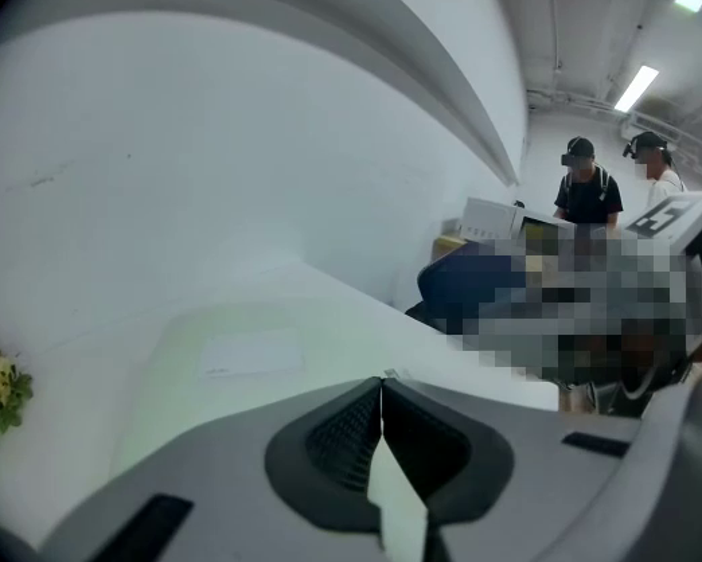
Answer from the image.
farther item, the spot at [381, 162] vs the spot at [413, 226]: the spot at [413, 226]
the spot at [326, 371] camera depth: 9.4 inches
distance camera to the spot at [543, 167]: 95.9 inches
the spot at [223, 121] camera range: 11.9 inches
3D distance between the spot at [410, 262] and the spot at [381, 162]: 20.9 inches
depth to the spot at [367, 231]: 27.5 inches
